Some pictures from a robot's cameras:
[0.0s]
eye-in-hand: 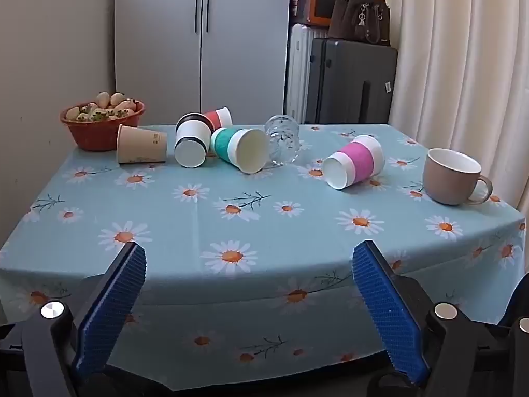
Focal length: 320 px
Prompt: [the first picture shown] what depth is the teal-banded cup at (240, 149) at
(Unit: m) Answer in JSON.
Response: {"result_m": 0.506}

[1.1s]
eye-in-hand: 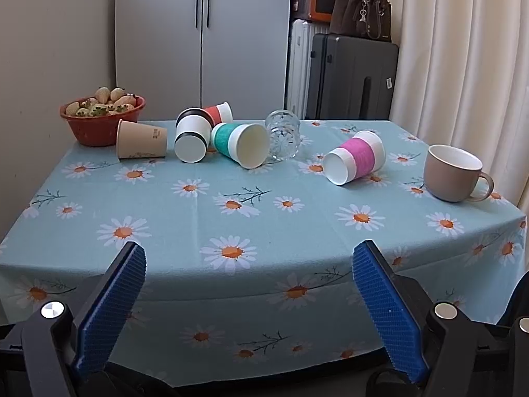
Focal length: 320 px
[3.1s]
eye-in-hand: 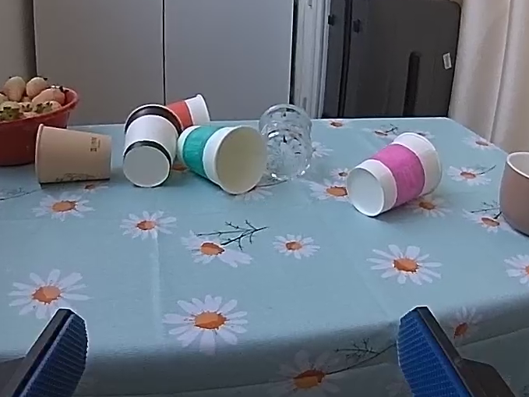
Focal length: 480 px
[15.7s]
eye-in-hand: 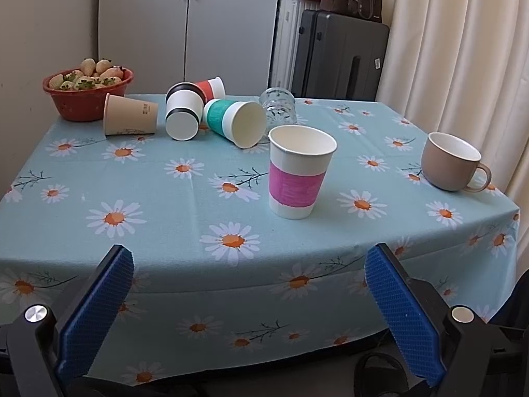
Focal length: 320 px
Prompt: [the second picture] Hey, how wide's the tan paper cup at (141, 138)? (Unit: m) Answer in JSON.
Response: {"result_m": 0.059}

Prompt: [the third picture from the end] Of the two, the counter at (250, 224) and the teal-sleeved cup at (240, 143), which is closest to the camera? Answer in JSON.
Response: {"result": "counter"}

